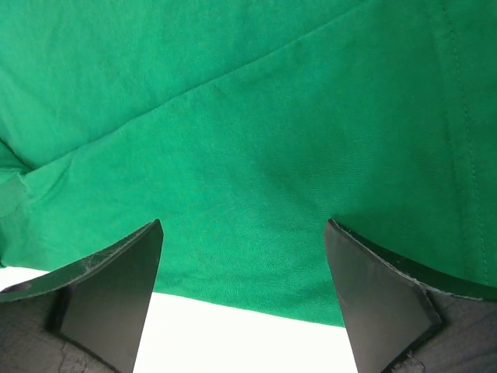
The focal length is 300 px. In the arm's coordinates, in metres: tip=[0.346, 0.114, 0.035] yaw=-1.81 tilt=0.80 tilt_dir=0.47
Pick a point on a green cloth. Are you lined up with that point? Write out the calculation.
Green cloth: at (256, 155)
Where the gripper would land if lowered vertically: (264, 215)
Error right in the picture ≈ -0.005 m
Error up in the picture ≈ 0.033 m
Picture right, in the arm's axes = (cos(yaw), sin(yaw)) = (cos(-1.81), sin(-1.81)) = (-0.237, -0.972)
Picture up, in the arm's axes = (-sin(yaw), cos(yaw)) = (0.972, -0.237)
Move = error right × picture right + error up × picture up = -0.005 × (-0.237, -0.972) + 0.033 × (0.972, -0.237) = (0.033, -0.003) m
Goal = tip + move = (0.346, 0.114) + (0.033, -0.003) = (0.379, 0.111) m
Length of the move = √(0.033² + (-0.003)²) = 0.033 m
Lined up (within 0.02 m)? 0.033 ≥ 0.02, so no
